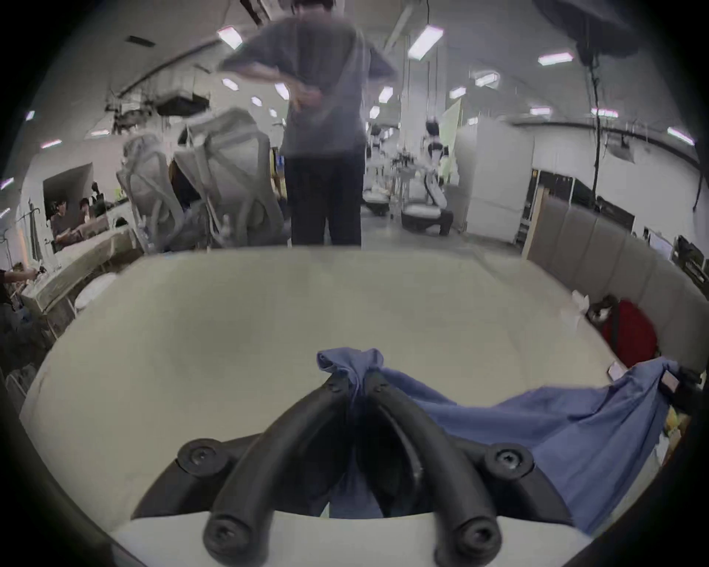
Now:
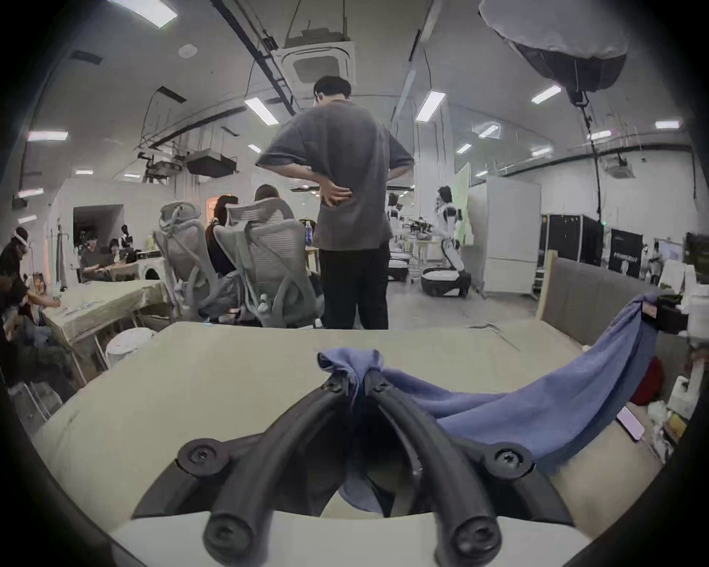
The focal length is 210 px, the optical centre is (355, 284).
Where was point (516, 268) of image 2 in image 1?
[500, 214]
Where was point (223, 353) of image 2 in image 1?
[177, 278]
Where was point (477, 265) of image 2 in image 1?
[461, 206]
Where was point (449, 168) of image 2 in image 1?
[439, 108]
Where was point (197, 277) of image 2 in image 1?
[161, 210]
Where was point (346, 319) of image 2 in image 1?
[314, 234]
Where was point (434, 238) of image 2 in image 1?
[417, 173]
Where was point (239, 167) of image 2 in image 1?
[211, 103]
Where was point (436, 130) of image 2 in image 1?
[429, 68]
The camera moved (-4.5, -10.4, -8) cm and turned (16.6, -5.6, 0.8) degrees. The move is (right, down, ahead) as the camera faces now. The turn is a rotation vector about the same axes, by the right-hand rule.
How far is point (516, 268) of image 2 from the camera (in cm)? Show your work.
In image 1: (500, 214)
Lens distortion: too large to triangulate
Estimated depth ≈ 257.4 cm
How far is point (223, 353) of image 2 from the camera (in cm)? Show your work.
In image 1: (177, 278)
Lens distortion: too large to triangulate
Estimated depth ≈ 64.0 cm
